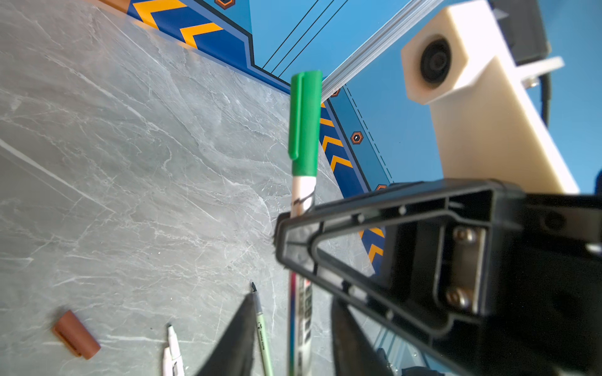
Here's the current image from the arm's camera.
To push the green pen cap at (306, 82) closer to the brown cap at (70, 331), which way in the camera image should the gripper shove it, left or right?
left
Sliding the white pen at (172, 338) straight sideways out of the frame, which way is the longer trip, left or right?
right
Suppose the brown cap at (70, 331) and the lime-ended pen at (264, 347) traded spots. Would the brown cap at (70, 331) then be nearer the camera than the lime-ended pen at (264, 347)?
no
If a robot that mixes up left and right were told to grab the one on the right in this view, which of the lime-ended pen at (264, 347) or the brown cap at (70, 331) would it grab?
the brown cap
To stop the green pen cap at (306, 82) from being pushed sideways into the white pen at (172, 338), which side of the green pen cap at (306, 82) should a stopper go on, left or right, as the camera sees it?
left
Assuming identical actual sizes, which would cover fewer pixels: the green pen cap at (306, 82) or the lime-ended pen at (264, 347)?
the lime-ended pen
